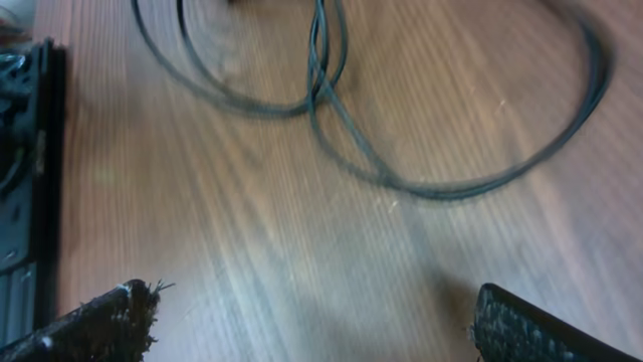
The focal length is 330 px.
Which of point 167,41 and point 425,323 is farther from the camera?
point 167,41

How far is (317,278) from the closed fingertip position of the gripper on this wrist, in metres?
0.11

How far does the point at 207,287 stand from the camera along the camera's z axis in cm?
22.6

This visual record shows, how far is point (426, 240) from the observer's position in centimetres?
18.7

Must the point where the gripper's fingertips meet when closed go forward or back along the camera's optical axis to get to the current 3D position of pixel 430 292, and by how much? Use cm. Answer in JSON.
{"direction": "forward", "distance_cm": 8.5}

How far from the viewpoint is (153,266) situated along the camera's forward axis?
0.807ft

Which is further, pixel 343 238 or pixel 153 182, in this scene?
pixel 153 182

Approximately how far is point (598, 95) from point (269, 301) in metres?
0.23

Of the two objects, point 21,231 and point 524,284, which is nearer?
point 524,284

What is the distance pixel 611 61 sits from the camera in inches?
7.12

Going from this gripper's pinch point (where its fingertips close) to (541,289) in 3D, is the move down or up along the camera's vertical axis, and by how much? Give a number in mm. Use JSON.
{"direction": "down", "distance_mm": 20}

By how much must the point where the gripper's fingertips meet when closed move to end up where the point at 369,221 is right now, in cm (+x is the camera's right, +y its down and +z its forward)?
(3.1, -0.9, 10.7)

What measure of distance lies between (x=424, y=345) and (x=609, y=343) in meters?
0.08

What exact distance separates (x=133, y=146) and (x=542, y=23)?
12.74 inches

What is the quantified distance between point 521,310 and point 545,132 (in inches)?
5.73

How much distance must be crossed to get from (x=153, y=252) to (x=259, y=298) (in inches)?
3.90

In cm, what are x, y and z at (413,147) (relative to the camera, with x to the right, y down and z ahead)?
(5.9, -2.0, 20.5)

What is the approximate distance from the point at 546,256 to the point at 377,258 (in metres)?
0.09

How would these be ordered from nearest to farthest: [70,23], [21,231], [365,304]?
[365,304] < [21,231] < [70,23]

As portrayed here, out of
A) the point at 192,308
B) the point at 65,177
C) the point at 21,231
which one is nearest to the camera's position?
the point at 192,308

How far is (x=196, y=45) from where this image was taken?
0.980ft

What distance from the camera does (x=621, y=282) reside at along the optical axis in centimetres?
15.3

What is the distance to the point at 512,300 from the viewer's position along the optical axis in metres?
0.08

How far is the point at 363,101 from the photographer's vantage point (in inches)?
8.89

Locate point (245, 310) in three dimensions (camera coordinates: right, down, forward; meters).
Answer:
(-0.048, 0.085, 0.212)

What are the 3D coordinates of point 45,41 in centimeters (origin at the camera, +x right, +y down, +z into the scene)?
(-29.9, -15.1, 35.3)

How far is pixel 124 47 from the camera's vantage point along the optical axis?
0.34 meters
